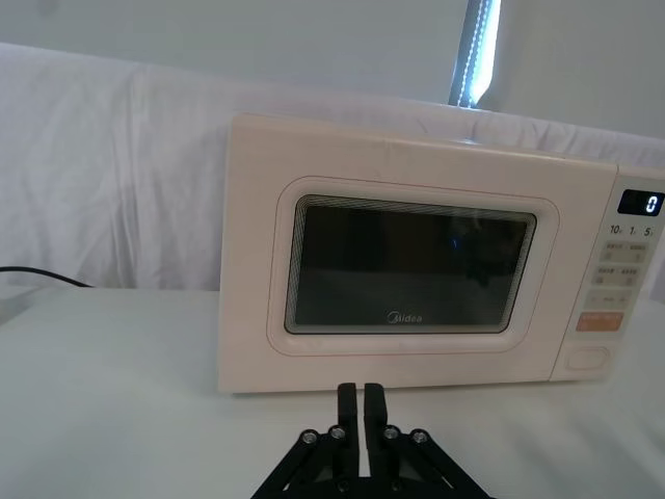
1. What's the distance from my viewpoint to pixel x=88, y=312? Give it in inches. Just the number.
19.8
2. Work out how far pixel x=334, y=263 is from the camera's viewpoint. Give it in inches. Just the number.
13.8
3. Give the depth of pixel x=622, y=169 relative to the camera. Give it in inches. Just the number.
15.1
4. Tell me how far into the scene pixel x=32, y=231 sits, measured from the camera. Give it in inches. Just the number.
23.2
